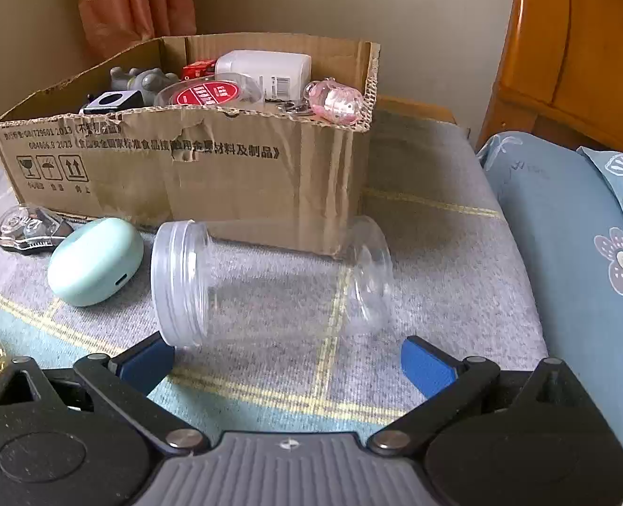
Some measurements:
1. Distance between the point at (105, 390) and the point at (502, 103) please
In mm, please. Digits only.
763
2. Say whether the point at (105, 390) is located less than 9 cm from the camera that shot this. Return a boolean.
true
